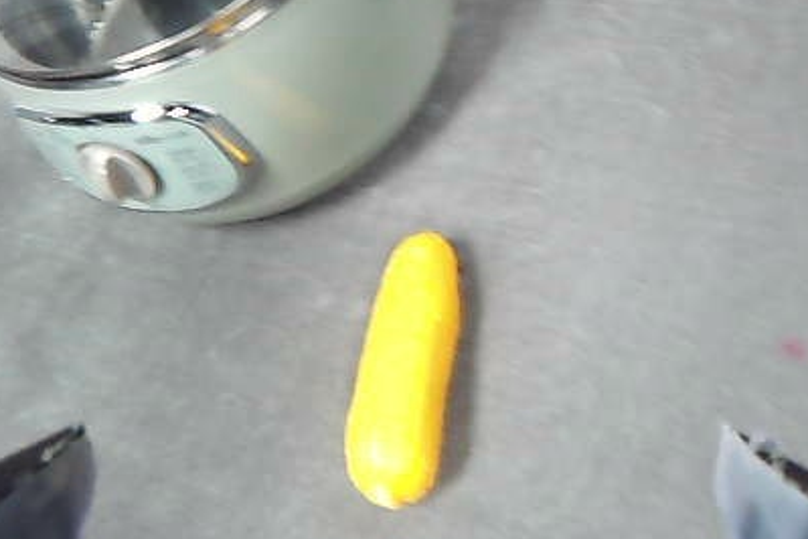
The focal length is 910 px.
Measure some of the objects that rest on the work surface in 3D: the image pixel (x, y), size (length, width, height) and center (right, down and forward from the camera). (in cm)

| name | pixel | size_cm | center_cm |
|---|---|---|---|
| yellow cucumber | [395, 420] | [12.9, 3.9, 3.5] | [0.4, 4.5, 42.1] |

